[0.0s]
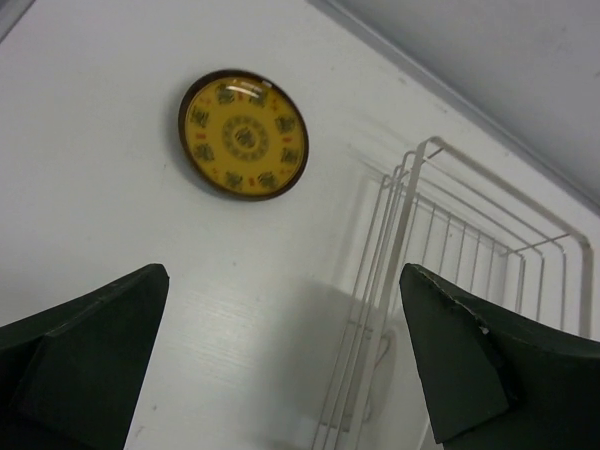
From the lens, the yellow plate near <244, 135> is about 0.428 metres away.
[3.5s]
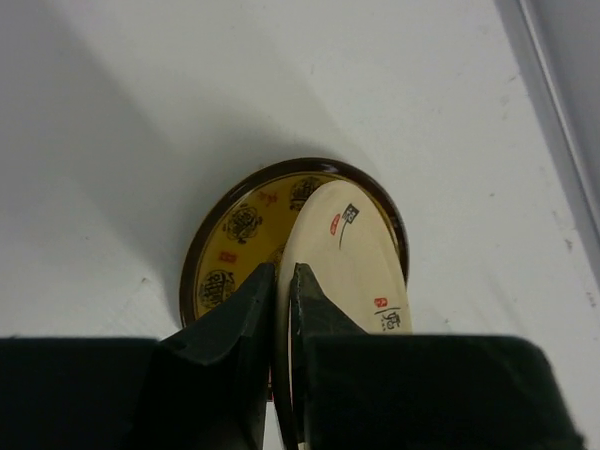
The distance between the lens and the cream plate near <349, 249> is 0.197 metres.
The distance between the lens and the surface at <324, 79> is 0.241 metres.
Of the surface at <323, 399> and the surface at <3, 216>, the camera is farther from the surface at <3, 216>.
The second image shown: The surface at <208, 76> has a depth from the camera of 0.214 metres.
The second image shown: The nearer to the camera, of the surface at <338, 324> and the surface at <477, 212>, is the surface at <338, 324>.
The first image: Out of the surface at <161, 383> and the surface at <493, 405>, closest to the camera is the surface at <493, 405>.
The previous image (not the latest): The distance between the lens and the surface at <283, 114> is 0.452 metres.
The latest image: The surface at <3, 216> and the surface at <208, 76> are 0.125 metres apart.
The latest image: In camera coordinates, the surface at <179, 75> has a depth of 0.208 metres.
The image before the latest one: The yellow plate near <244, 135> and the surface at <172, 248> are 0.146 metres apart.
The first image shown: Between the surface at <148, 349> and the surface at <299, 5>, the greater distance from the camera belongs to the surface at <299, 5>.
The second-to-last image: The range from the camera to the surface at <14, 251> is 0.322 metres.
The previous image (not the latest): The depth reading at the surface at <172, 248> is 0.378 metres.
